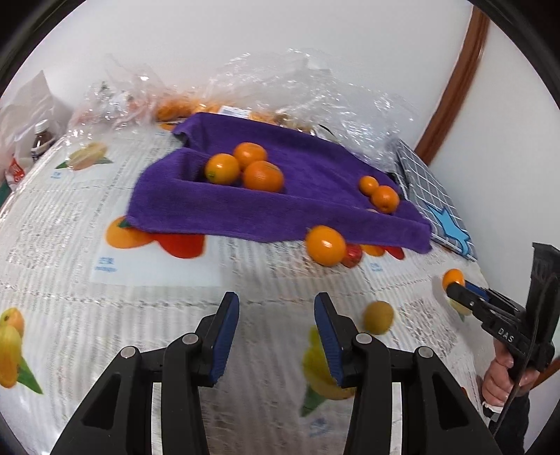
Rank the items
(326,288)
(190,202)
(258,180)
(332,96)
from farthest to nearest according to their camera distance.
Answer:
(332,96) → (258,180) → (326,288) → (190,202)

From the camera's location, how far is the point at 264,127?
31.1 cm

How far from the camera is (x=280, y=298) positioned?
0.499 feet

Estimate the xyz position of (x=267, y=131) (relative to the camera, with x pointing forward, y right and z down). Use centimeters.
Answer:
(31.5, -1.5, -17.9)

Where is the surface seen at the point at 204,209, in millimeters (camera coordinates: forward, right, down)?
(157, -55, -26)

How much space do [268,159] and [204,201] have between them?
168 millimetres

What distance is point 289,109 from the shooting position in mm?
386

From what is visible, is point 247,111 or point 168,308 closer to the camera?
point 168,308

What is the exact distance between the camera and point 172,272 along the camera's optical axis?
0.134 m

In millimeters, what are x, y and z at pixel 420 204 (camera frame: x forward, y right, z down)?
(375, 301, -81)

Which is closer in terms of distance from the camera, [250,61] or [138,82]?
[138,82]

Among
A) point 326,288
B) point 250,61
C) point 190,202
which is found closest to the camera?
point 190,202

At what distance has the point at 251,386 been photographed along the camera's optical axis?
0.100m

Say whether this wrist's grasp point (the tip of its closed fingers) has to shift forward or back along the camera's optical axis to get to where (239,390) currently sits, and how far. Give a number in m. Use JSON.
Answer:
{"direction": "back", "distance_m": 0.034}

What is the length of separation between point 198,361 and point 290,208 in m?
0.137

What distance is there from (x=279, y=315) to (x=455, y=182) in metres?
0.740

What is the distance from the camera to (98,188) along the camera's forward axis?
0.513 ft

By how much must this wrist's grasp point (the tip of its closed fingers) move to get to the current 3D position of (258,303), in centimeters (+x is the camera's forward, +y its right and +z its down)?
(1.3, -1.2, 0.7)

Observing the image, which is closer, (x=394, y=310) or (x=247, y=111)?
(x=394, y=310)

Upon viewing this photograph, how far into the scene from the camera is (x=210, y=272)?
0.479ft

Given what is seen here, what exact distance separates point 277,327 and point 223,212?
0.094m

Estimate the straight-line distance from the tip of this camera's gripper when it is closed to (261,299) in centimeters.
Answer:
1.9

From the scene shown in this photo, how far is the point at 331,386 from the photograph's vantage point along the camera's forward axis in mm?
112

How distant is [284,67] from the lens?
338 millimetres

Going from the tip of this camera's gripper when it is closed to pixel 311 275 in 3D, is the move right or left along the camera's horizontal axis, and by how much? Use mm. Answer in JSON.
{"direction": "right", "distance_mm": 29}

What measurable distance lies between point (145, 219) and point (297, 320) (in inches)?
5.36
